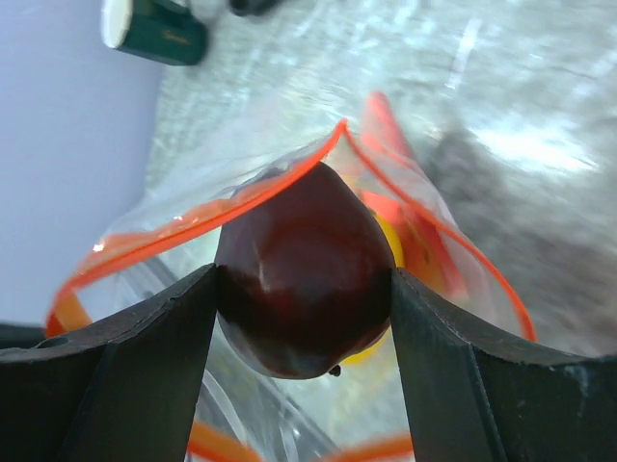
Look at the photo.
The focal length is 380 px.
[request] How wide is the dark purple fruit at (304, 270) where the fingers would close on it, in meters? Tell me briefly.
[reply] To fit around the dark purple fruit at (304, 270), the fingers should spread 0.072 m.
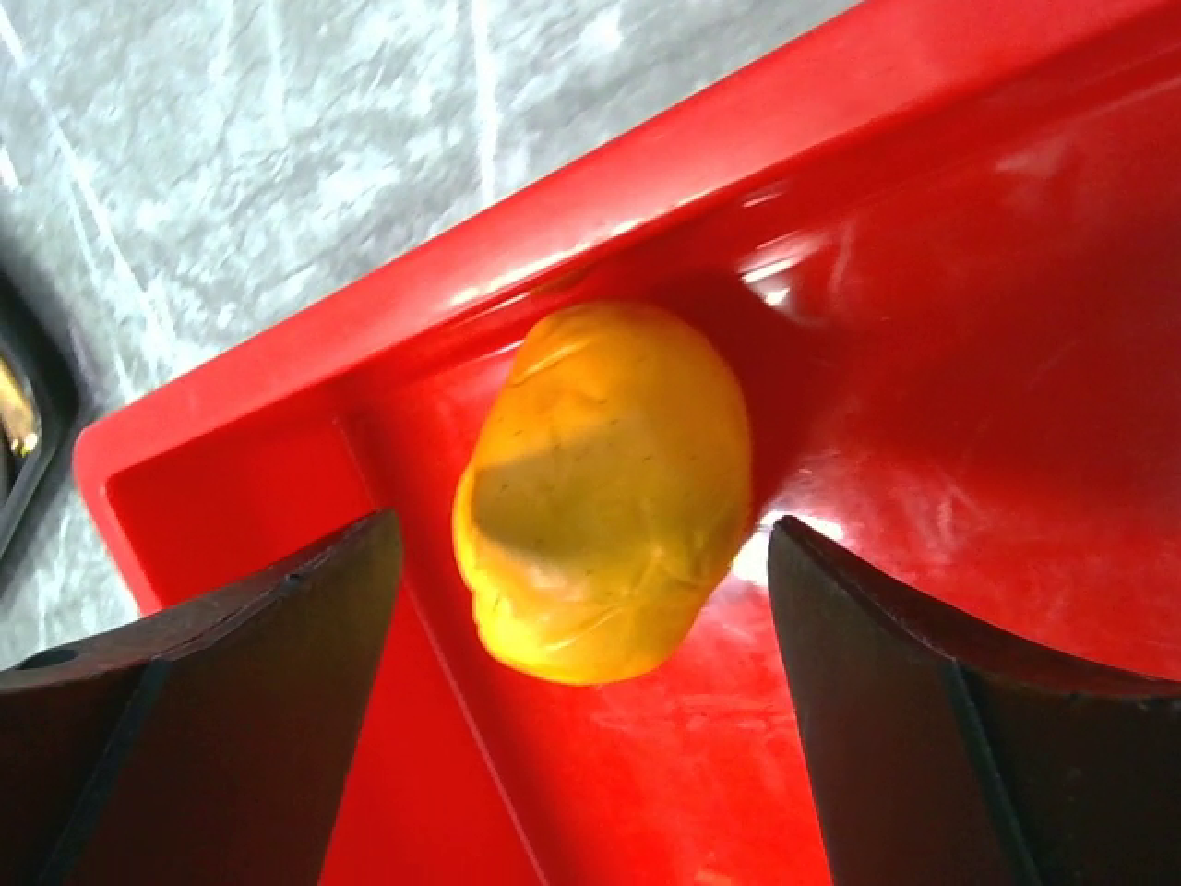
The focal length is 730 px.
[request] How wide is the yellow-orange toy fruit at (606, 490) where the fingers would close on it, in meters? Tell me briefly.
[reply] To fit around the yellow-orange toy fruit at (606, 490), the fingers should spread 0.059 m.
